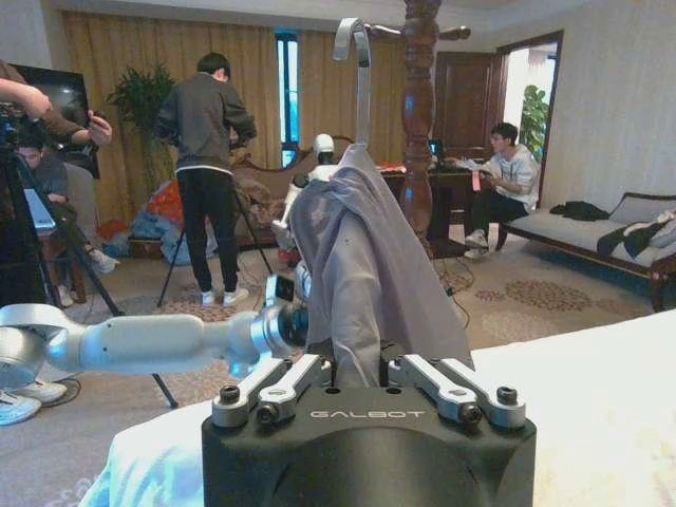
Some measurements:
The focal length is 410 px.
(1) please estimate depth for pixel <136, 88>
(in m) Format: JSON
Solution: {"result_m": 3.98}
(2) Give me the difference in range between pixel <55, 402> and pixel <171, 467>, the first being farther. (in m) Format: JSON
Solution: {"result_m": 1.13}
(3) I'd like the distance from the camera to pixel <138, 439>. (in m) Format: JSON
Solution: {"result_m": 0.72}
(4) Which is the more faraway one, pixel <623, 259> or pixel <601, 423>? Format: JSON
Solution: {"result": "pixel <623, 259>"}
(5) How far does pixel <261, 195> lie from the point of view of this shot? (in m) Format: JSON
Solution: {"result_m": 4.10}
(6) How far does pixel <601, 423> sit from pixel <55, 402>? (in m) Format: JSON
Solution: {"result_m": 2.02}
